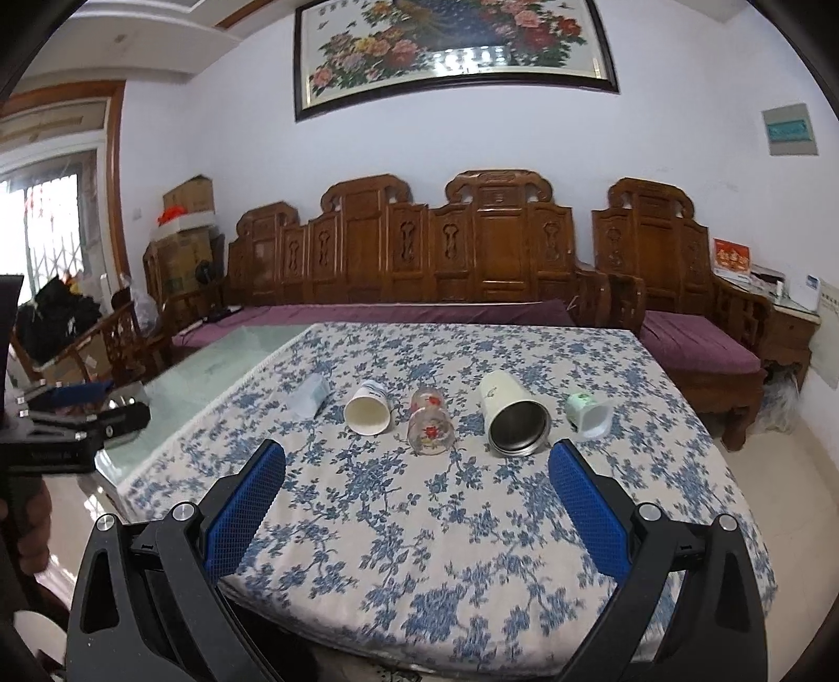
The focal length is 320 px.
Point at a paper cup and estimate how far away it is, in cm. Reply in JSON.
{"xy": [368, 415], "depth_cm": 49.8}
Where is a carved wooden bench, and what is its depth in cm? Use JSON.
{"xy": [420, 252], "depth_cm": 155.5}
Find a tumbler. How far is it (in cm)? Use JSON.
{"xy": [517, 420], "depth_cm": 44.5}
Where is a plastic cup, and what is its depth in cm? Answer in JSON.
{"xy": [310, 396], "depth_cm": 58.8}
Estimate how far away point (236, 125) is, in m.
1.571
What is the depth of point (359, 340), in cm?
87.8
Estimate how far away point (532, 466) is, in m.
0.405
